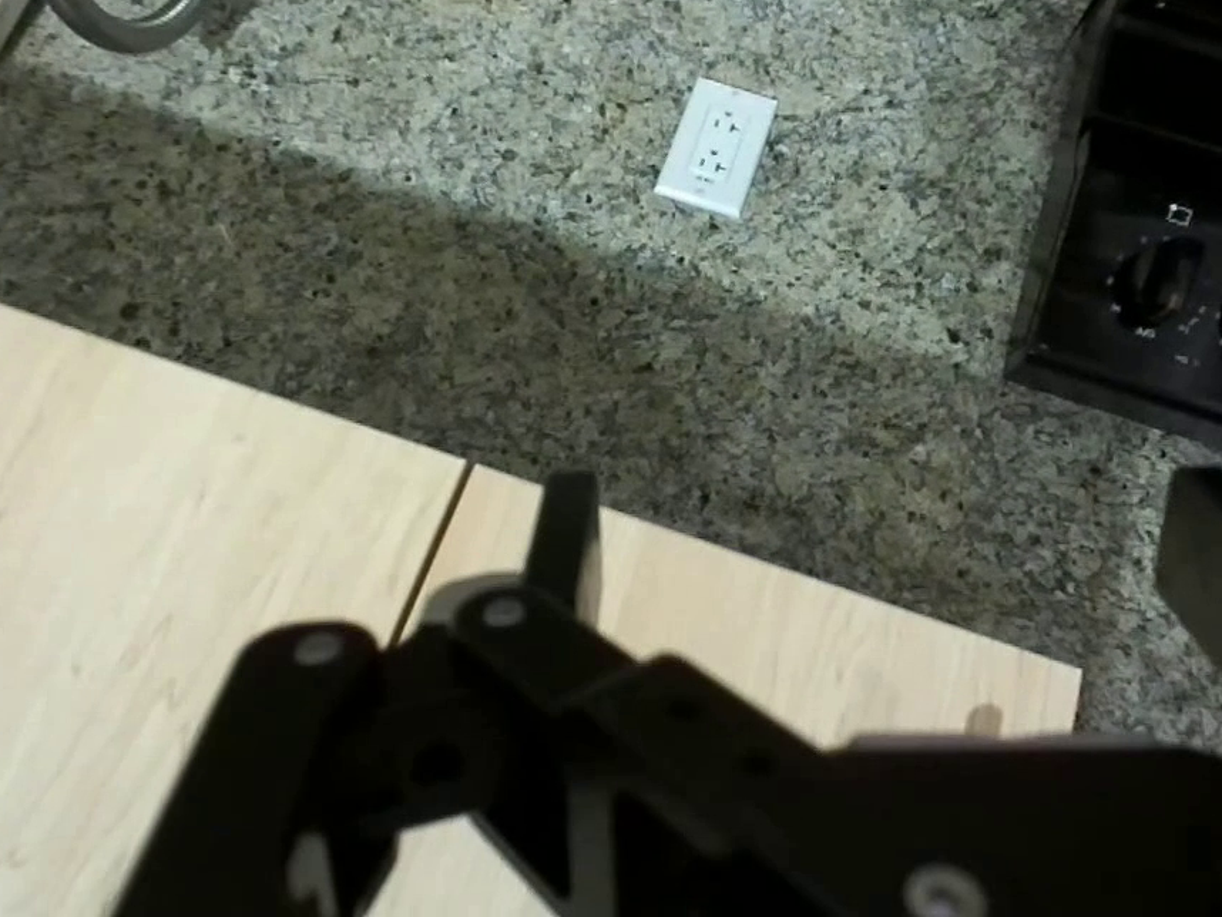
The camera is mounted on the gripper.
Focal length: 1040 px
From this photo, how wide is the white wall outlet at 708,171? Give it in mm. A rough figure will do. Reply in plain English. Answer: Somewhere near 68 mm.
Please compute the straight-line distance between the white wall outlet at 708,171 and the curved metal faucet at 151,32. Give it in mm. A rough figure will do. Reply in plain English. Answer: About 406 mm, straight-line.
